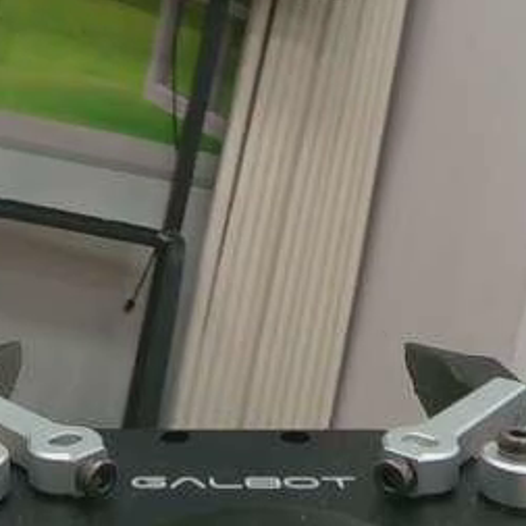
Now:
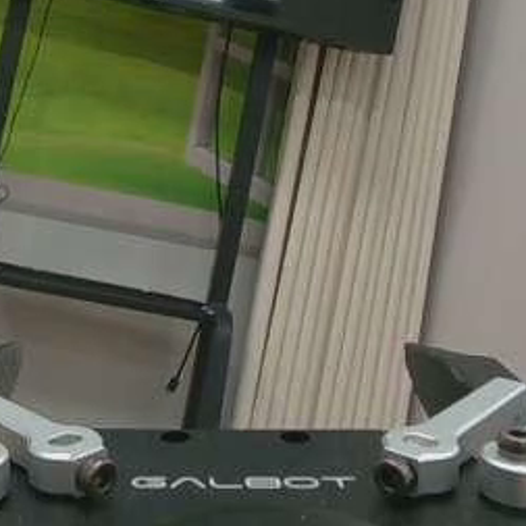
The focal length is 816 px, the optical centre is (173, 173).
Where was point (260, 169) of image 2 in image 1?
[214, 104]
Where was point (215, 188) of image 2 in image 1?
[171, 122]
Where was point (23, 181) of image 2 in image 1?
out of view
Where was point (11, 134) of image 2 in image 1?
out of view
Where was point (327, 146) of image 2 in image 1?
[278, 84]
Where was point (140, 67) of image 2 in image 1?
[101, 5]
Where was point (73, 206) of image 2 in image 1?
[37, 138]
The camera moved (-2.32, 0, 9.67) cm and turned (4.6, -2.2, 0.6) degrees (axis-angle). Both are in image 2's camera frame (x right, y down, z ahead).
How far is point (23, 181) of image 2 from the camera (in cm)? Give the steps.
In image 1: out of view, so can't triangulate
Depth ≈ 175.5 cm
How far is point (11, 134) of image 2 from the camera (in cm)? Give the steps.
In image 1: out of view, so can't triangulate
Depth ≈ 175.2 cm
